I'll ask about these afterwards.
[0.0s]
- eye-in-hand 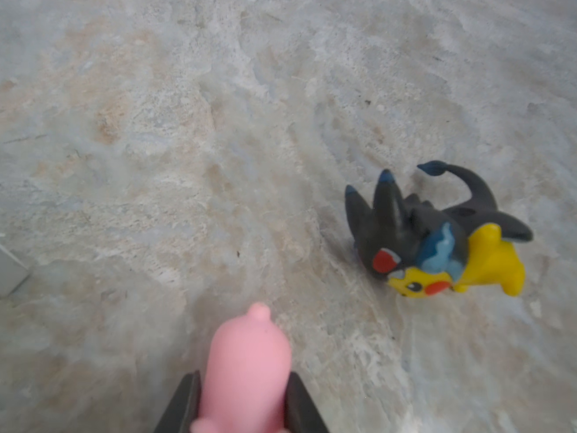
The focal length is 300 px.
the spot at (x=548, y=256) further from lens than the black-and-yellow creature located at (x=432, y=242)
yes

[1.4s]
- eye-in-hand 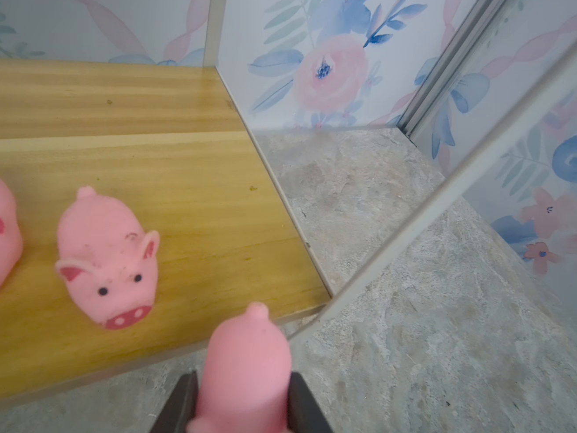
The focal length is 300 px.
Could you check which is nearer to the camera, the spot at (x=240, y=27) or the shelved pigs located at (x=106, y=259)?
the shelved pigs located at (x=106, y=259)

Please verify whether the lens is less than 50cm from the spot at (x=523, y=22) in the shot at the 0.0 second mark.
yes

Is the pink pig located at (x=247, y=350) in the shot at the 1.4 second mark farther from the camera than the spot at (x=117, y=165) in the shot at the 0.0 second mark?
no

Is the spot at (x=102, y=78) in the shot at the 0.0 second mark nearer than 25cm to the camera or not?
yes

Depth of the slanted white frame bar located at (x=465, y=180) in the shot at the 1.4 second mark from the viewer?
approximately 8.4cm

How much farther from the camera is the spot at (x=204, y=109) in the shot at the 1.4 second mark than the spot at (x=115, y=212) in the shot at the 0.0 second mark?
7.8cm

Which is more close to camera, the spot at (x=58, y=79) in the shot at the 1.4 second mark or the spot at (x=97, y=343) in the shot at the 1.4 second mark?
the spot at (x=97, y=343) in the shot at the 1.4 second mark

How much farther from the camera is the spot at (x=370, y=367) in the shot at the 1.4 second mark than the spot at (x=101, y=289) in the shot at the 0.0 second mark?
20.2cm

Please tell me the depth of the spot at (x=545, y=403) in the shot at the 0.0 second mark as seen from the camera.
approximately 13.6cm

